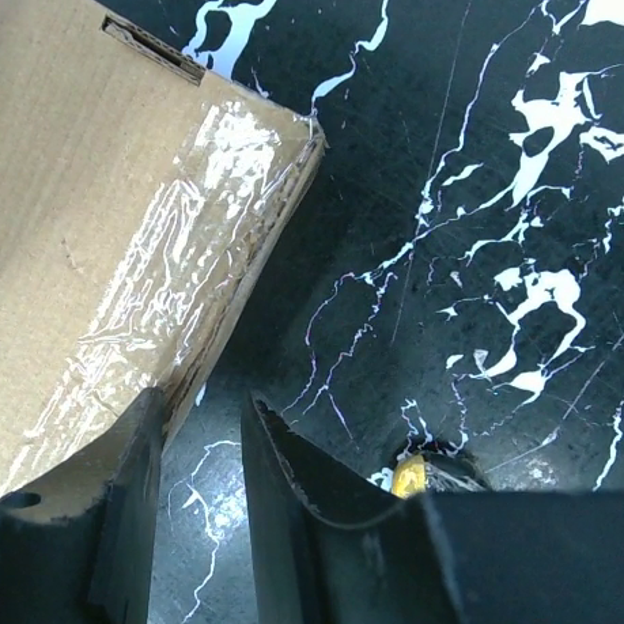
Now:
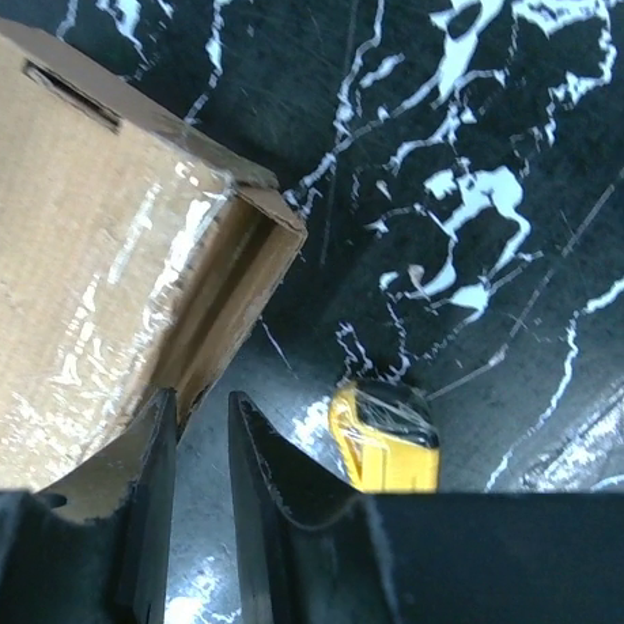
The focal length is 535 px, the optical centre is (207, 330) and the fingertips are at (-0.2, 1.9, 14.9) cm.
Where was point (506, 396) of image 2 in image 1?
[556, 473]
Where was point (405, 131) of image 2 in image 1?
[480, 229]
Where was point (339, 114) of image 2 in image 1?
[421, 209]
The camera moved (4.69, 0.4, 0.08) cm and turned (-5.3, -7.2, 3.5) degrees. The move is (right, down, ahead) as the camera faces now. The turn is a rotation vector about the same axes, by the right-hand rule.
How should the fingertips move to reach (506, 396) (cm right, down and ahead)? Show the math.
Same point in image 1: (556, 473)
Lens distortion: small
Corrected for the turn = (556, 473) rotated by (5.3, 7.2, -3.5) degrees = (660, 407)
Disparity in x = 660 - 506 = 154 px
Pixels from centre = 660 - 207 = 453 px
Depth = (focal length * move right - pixels from centre * move ahead) / disparity = (535 * 4.69 - 453 * 0.08) / 154 = (2509.15 - 36.24) / 154 = 2472.91 / 154 = 16.1 cm
Right of the camera = (x - centre x) * depth / focal length = (506 - 207) * 16.1 / 535 = 9.0 cm
Down from the camera = (y - centre y) * depth / focal length = (396 - 330) * 16.1 / 535 = 2.0 cm
From the fingertips = (right, down, depth) - fingertips = (9.0, 2.0, 16.1) - (-0.2, 1.9, 14.9) = (9.2, 0.1, 1.2) cm
Is that point where the fingertips would close? no
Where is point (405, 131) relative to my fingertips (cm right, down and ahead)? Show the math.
Same point in image 1: (480, 229)
Lens distortion: small
Corrected for the turn = (480, 229) rotated by (5.3, 7.2, -3.5) degrees = (570, 146)
Disparity in x = 570 - 405 = 165 px
Pixels from centre = 570 - 207 = 363 px
Depth = (focal length * move right - pixels from centre * move ahead) / disparity = (535 * 4.69 - 363 * 0.08) / 165 = (2509.15 - 29.04) / 165 = 2480.11 / 165 = 15.0 cm
Right of the camera = (x - centre x) * depth / focal length = (405 - 207) * 15.0 / 535 = 5.6 cm
Down from the camera = (y - centre y) * depth / focal length = (131 - 330) * 15.0 / 535 = -5.6 cm
From the fingertips = (right, down, depth) - fingertips = (5.6, -5.6, 15.0) - (-0.2, 1.9, 14.9) = (5.8, -7.5, 0.1) cm
Is that point where the fingertips would close? no
